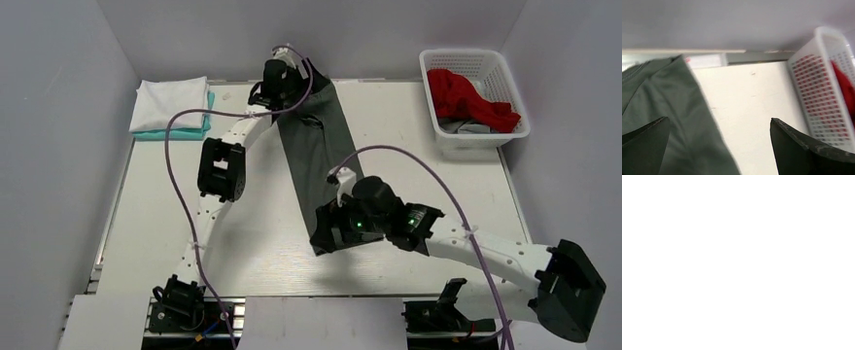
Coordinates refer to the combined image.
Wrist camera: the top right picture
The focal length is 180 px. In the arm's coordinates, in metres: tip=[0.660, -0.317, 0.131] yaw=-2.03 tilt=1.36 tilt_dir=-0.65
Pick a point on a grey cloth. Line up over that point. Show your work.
Grey cloth: at (674, 141)
Where the gripper would land: (667, 139)
Offset right in the picture ≈ 0.009 m
Offset up in the picture ≈ -0.001 m
Picture right, in the arm's axes = (cos(yaw), sin(yaw)) = (cos(-2.03), sin(-2.03)) = (-0.443, -0.896)
Picture up, in the arm's axes = (-sin(yaw), cos(yaw)) = (0.896, -0.443)
Move = offset right × picture right + offset up × picture up = 0.009 × (-0.443, -0.896) + (-0.001) × (0.896, -0.443) = (-0.005, -0.008) m
New position = tip + move = (0.660, -0.317) + (-0.005, -0.008) = (0.655, -0.325) m
Length of the move = √((-0.005)² + (-0.008)²) = 0.009 m
Lined up before moving (within 0.02 m)? 0.009 < 0.02, so yes
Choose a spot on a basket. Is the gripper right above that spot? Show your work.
Basket: at (811, 95)
Where the gripper would land: (667, 139)
Offset right in the picture ≈ 0.315 m
Offset up in the picture ≈ 0.137 m
Picture right, in the arm's axes = (cos(yaw), sin(yaw)) = (cos(-2.03), sin(-2.03)) = (-0.443, -0.896)
Picture up, in the arm's axes = (-sin(yaw), cos(yaw)) = (0.896, -0.443)
Move = offset right × picture right + offset up × picture up = 0.315 × (-0.443, -0.896) + 0.137 × (0.896, -0.443) = (-0.017, -0.343) m
New position = tip + move = (0.660, -0.317) + (-0.017, -0.343) = (0.643, -0.660) m
Length of the move = √((-0.017)² + (-0.343)²) = 0.343 m
Lined up (within 0.02 m)? 0.343 ≥ 0.02, so no
